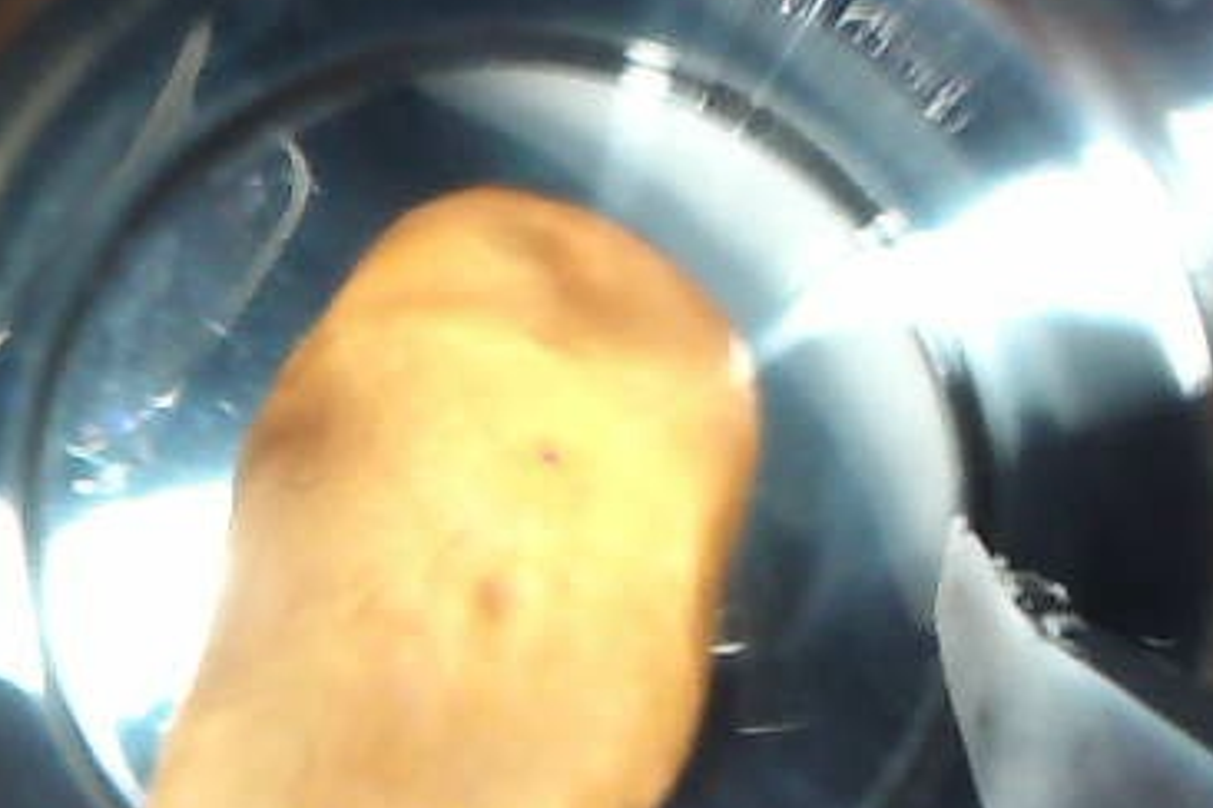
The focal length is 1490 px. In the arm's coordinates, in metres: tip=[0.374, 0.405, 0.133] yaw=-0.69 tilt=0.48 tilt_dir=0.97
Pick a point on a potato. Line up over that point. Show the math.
Potato: at (459, 601)
Going straight down, the gripper lands at: (441, 590)
Error right in the picture ≈ 0.002 m
Error up in the picture ≈ -0.001 m
Picture right, in the arm's axes = (cos(yaw), sin(yaw)) = (cos(-0.69), sin(-0.69)) = (0.771, -0.637)
Picture up, in the arm's axes = (-sin(yaw), cos(yaw)) = (0.637, 0.771)
Move = error right × picture right + error up × picture up = 0.002 × (0.771, -0.637) + (-0.001) × (0.637, 0.771) = (0.001, -0.002) m
Goal = tip + move = (0.374, 0.405) + (0.001, -0.002) = (0.375, 0.403) m
Length of the move = √(0.001² + (-0.002)²) = 0.002 m
Lined up to begin with (within 0.02 m)? 0.002 < 0.02, so yes
